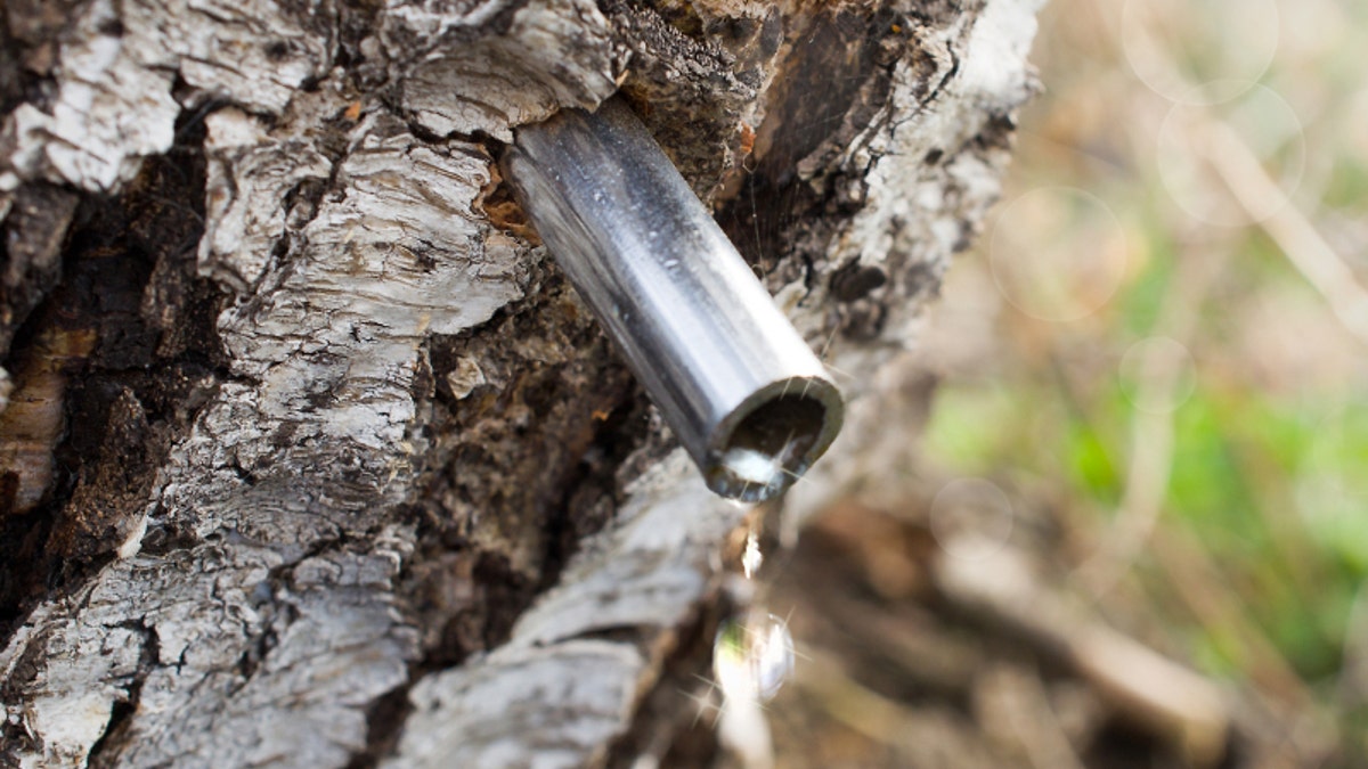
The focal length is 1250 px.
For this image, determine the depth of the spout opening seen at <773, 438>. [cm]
Close to 9.5 cm.
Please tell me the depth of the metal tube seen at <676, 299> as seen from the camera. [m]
Looks like 0.093 m.
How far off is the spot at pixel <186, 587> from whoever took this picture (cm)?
Its depth is about 12.0 cm.
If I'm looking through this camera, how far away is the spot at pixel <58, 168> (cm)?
It's about 9.4 cm away.
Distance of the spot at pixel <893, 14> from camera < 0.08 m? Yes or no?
no
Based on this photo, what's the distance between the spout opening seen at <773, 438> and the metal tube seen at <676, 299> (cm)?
They're about 1.3 cm apart.
